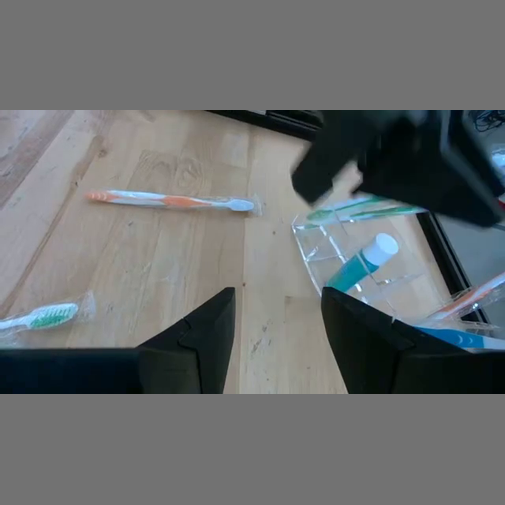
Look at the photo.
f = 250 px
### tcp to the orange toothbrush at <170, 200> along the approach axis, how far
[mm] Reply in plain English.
That'd be 195 mm.

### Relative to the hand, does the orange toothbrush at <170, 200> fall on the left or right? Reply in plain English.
The orange toothbrush at <170, 200>? left.

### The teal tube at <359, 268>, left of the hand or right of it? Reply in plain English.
Going by the photo, right.

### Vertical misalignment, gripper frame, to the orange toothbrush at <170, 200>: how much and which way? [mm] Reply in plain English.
That's 10 mm up, gripper frame.

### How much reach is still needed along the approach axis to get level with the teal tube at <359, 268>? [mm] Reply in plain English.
The teal tube at <359, 268>: 121 mm.

